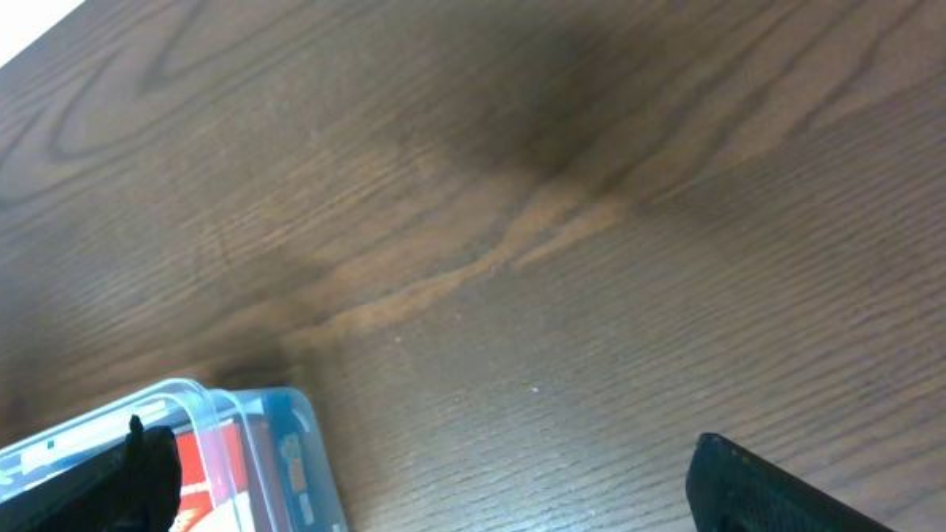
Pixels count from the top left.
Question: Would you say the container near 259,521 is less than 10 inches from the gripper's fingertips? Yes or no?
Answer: yes

